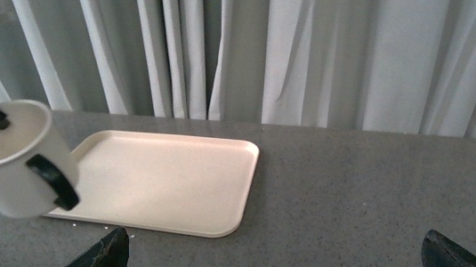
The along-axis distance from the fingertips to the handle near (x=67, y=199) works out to 206 mm.
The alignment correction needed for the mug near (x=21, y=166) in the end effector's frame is 207 mm left and 91 mm down.
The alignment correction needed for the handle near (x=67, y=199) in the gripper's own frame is 186 mm left and 139 mm down.
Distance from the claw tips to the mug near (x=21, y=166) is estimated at 295 mm.
